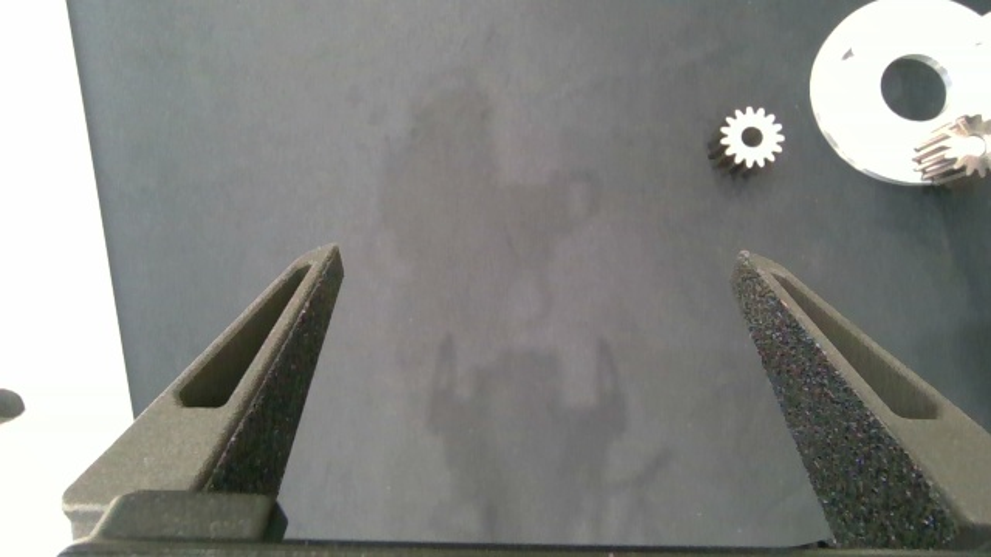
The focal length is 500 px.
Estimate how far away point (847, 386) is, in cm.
8.3
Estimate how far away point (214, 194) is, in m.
0.369
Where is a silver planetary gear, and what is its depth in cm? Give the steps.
Position in the image: (748, 141)
Endpoints: (731, 172), (766, 114)
Apparent size = √((766 − 731)² + (172 − 114)²) = 68 px
True size ≈ 4.4 cm
Distance from the camera = focal length × true size / apparent size = 500 × 4.4 / 68 = 32.4 cm
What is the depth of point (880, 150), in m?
0.349
